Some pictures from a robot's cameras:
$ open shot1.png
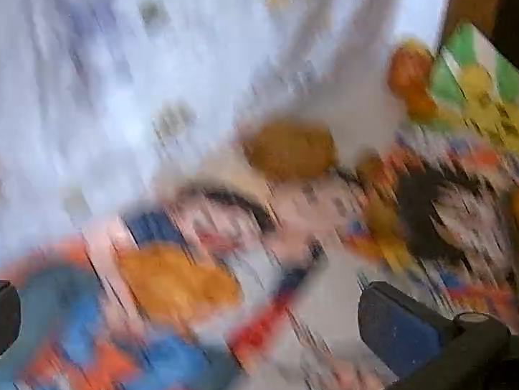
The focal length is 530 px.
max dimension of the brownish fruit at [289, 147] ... 3 inches
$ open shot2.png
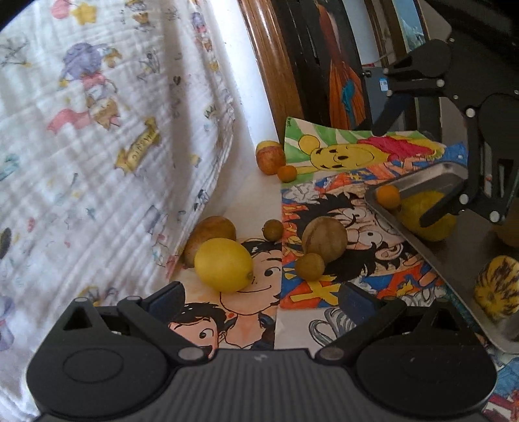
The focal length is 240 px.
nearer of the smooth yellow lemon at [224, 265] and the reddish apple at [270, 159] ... the smooth yellow lemon
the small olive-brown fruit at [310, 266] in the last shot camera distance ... 9 inches
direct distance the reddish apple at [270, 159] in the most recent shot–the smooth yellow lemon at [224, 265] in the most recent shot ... 12 inches
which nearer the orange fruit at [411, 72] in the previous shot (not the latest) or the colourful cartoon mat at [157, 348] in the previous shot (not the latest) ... the colourful cartoon mat
